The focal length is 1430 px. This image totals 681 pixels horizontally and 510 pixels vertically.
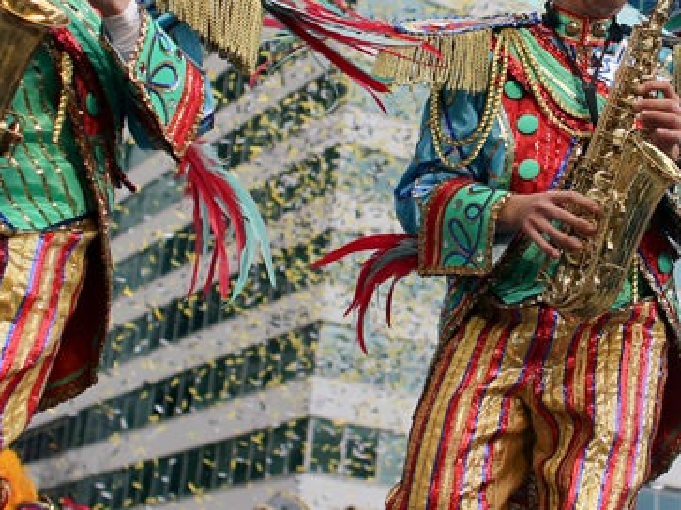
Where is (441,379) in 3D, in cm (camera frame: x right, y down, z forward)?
(26, 32, 361)

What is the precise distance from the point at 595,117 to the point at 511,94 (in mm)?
235

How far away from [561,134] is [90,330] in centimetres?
130

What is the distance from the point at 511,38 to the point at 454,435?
3.68ft

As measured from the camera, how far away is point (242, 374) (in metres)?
31.4

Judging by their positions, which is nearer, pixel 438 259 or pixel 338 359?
pixel 438 259

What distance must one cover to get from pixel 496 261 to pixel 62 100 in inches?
43.1

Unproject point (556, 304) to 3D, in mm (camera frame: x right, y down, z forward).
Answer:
(524, 121, 3438)

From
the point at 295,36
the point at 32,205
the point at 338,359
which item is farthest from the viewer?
the point at 338,359

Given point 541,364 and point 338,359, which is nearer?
point 541,364

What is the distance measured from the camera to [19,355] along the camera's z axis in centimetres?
305

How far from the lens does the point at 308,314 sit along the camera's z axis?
29.3 metres

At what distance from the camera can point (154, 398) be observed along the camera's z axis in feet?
116

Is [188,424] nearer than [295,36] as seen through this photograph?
No

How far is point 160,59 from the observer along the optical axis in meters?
3.34

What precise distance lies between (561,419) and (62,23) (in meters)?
1.49

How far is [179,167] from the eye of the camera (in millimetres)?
3606

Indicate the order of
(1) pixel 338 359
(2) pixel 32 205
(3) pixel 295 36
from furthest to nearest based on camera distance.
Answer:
(1) pixel 338 359 > (3) pixel 295 36 > (2) pixel 32 205

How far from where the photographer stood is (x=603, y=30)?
400cm

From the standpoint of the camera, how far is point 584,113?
3.79 m

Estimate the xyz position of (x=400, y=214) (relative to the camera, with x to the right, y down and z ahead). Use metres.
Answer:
(0.17, -0.11, 3.94)

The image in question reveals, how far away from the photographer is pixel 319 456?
28.3 metres

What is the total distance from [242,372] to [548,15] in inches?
1094
